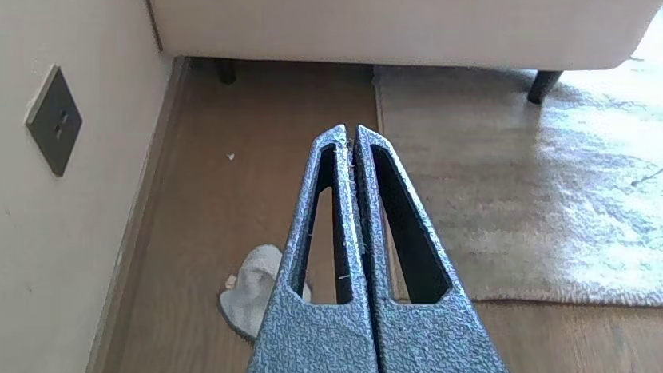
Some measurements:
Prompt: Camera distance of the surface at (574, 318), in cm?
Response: Approx. 82.5 cm

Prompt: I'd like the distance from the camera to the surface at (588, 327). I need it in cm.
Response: Approx. 81.7 cm

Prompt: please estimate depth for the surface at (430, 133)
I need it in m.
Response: Approx. 1.019 m

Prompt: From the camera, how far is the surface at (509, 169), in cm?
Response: Approx. 98.1 cm

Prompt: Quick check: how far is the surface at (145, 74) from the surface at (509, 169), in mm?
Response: Approx. 663 mm

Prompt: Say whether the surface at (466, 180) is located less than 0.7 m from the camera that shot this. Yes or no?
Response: No

